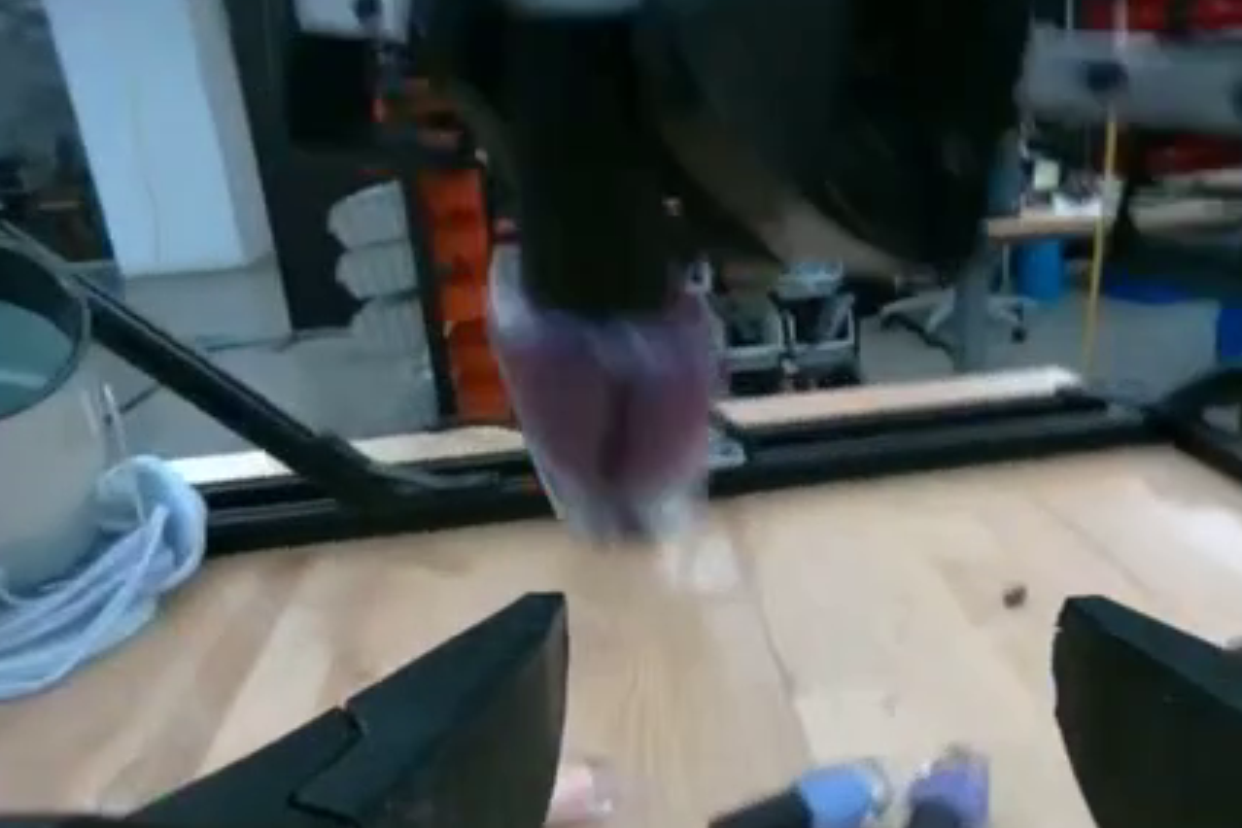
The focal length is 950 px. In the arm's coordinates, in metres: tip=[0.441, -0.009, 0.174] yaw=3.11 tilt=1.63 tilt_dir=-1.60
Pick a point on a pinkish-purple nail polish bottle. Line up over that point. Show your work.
Pinkish-purple nail polish bottle: pixel (607, 400)
Where the gripper would land: (805, 626)
Gap right in the image: about -0.020 m
Gap up in the image: about -0.002 m
Image right, in the arm's axes = (cos(yaw), sin(yaw)) = (cos(3.11), sin(3.11)) = (-1.000, 0.032)
Image up, in the arm's axes = (-sin(yaw), cos(yaw)) = (-0.032, -1.000)
Move = gap right * image right + gap up * image up = -0.020 * (-1.000, 0.032) + (-0.002) * (-0.032, -1.000) = (0.020, 0.001) m
New position = tip + move = (0.441, -0.009) + (0.020, 0.001) = (0.461, -0.008) m
Length of the move = sqrt(0.020^2 + 0.001^2) = 0.02002 m
Lined up already (within 0.02 m)? 0.02002 >= 0.02, so no
